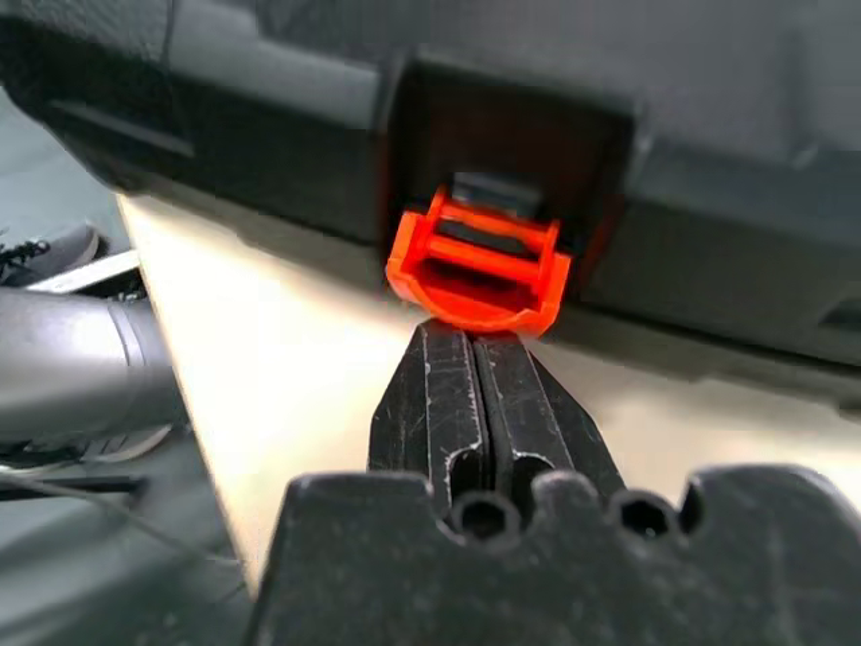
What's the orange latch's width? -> 3.0 cm
